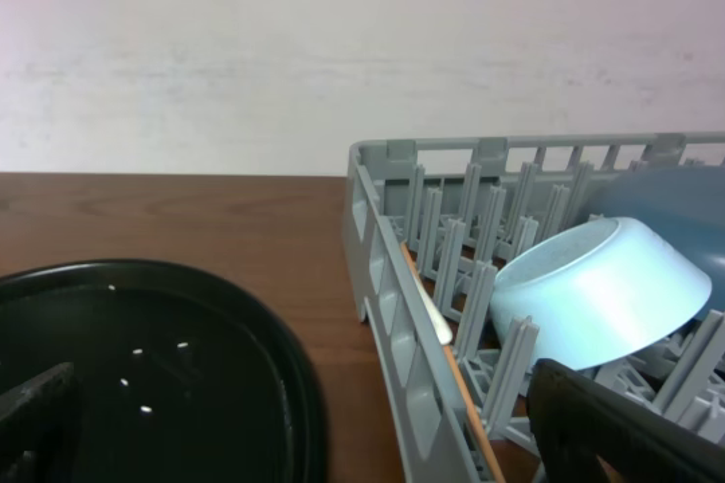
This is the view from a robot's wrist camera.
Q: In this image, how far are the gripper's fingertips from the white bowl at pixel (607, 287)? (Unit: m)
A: Roughly 0.201 meters.
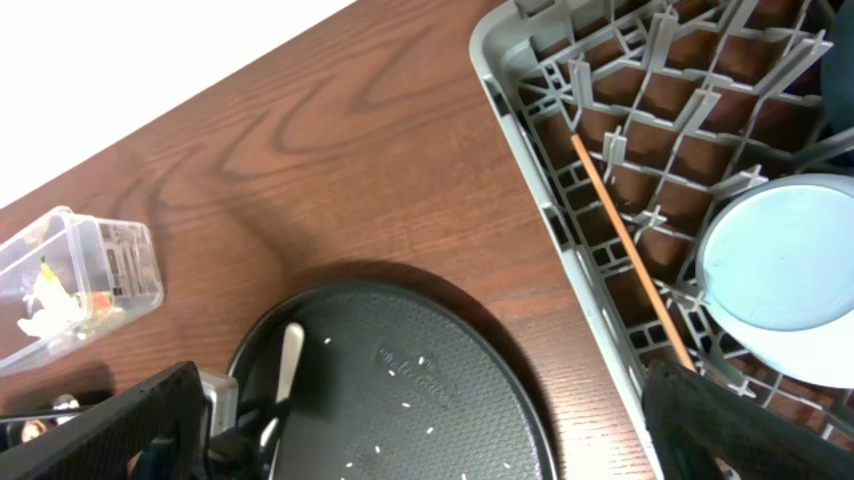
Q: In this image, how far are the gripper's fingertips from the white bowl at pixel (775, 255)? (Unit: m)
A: Roughly 0.233 meters.
